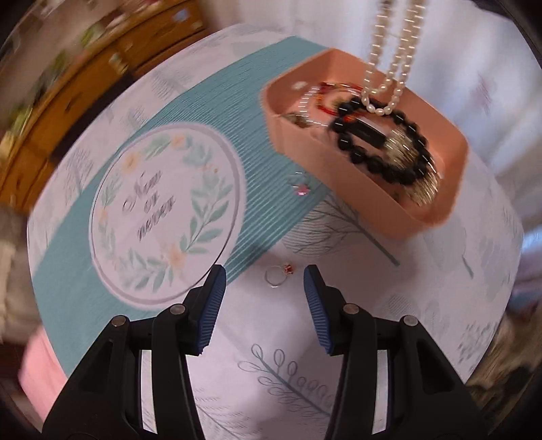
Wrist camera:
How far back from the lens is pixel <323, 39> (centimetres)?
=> roughly 33.1 centimetres
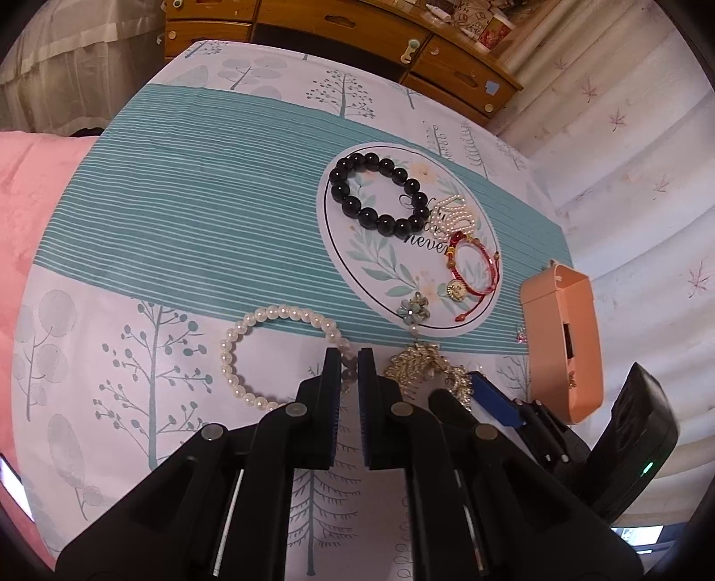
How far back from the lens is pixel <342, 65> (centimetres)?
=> roughly 31.3 centimetres
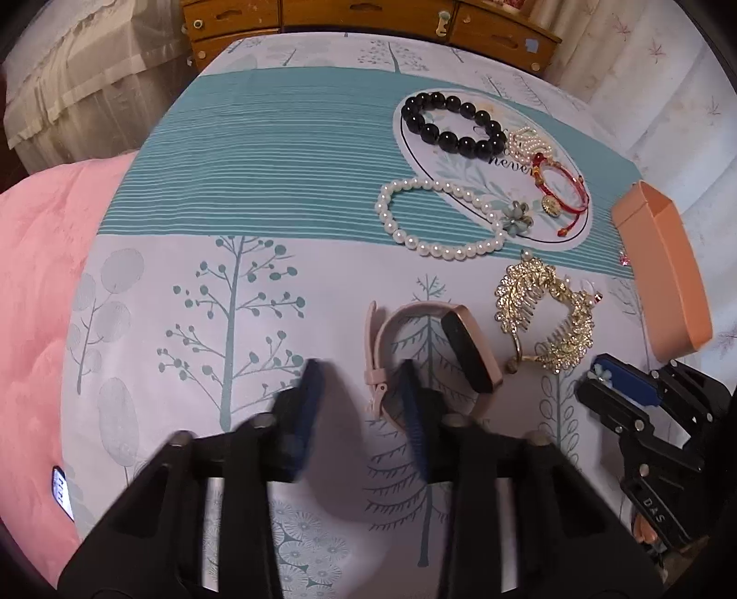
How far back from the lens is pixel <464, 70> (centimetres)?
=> roughly 26.7 centimetres
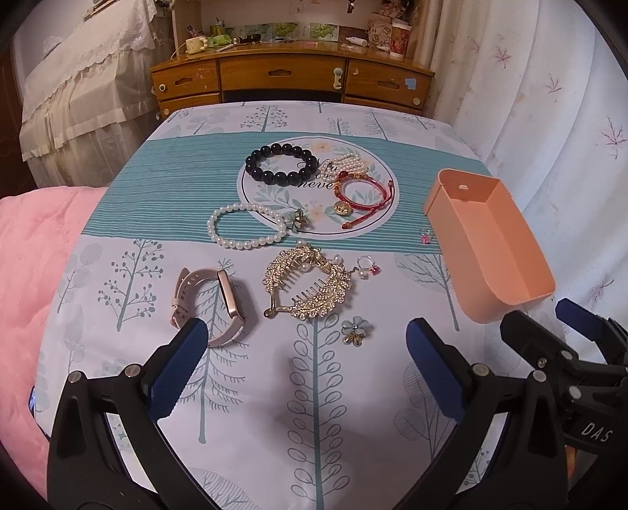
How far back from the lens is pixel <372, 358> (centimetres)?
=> roughly 16.8 centimetres
